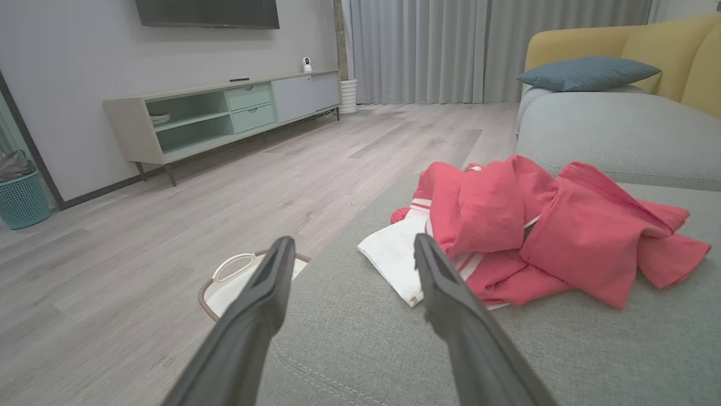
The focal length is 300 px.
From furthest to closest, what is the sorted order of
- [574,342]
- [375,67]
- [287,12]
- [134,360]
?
[375,67] > [287,12] > [134,360] > [574,342]

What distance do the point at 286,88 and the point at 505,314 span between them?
98.86 inches

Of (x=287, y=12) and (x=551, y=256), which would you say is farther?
(x=287, y=12)

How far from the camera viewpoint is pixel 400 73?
3.867m

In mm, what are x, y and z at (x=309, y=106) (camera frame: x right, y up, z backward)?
(-457, 865, -2755)

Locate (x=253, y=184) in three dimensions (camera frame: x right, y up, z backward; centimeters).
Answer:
(-60.2, 10.2, -169.3)

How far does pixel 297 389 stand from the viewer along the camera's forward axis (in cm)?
25.3

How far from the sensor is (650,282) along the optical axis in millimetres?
262

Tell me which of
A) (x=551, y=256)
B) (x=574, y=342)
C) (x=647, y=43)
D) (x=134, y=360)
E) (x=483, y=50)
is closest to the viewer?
(x=574, y=342)

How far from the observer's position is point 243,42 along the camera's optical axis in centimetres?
248.0

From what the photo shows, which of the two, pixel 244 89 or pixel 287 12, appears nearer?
pixel 244 89

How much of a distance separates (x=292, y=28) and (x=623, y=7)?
306.6 cm

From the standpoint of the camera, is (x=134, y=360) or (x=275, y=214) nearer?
(x=134, y=360)

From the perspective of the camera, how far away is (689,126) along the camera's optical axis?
0.780 m

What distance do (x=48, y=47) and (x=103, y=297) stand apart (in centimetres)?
140.6

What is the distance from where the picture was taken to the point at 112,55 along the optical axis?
167.0cm

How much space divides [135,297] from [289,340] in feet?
2.834

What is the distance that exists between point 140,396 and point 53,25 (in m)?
1.866

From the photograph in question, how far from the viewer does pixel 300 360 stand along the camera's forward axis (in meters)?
0.266

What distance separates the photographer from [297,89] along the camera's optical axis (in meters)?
2.558

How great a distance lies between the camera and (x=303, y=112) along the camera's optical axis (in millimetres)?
2683

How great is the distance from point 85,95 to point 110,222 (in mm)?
779

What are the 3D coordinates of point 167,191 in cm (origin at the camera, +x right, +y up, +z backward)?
(-111.6, 6.7, -171.0)
